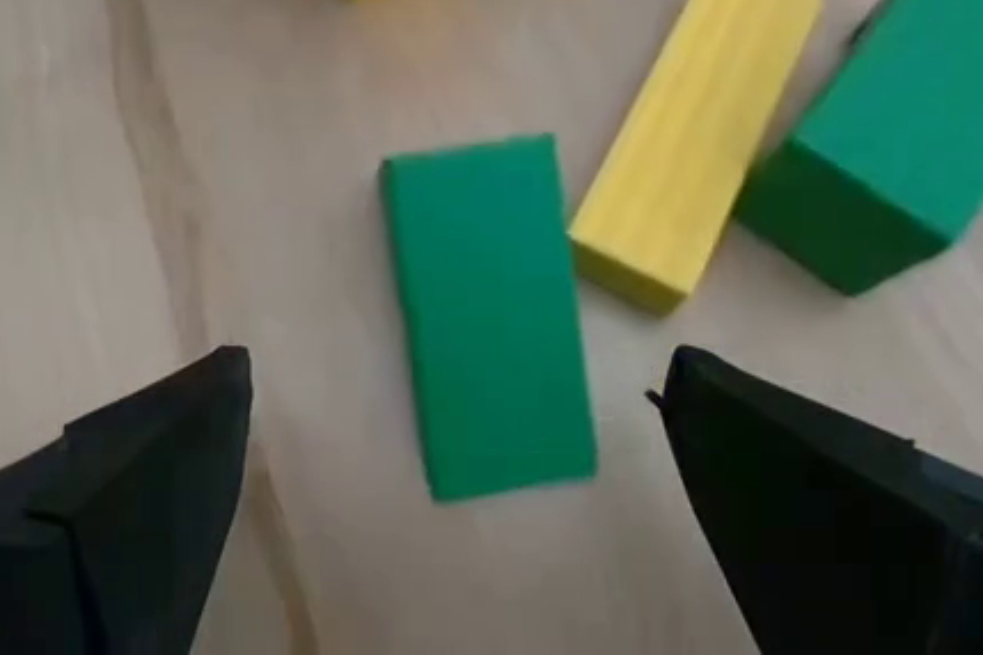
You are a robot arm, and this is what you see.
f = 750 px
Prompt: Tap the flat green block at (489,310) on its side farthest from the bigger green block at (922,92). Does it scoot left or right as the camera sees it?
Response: Right

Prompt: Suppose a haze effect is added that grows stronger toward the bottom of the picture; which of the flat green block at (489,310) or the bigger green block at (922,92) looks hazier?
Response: The flat green block

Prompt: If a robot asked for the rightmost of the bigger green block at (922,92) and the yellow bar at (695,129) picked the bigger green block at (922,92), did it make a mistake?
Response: No

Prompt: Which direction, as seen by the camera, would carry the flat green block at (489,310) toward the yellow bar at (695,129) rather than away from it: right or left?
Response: Right

